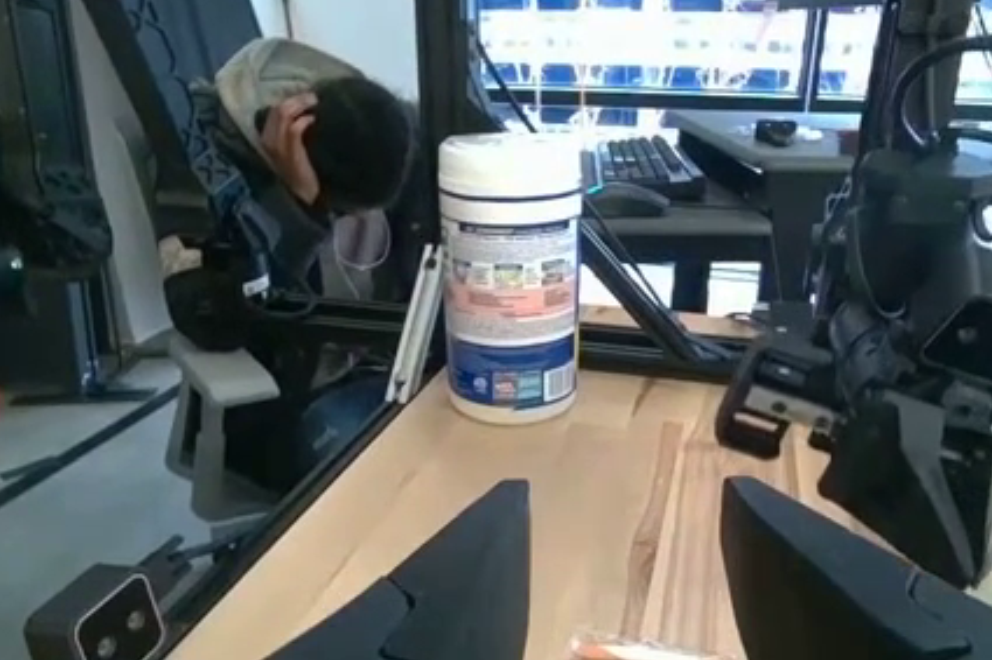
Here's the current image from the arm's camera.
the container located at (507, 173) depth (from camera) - 527 mm
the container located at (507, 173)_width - 98 mm
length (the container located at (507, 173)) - 216 mm
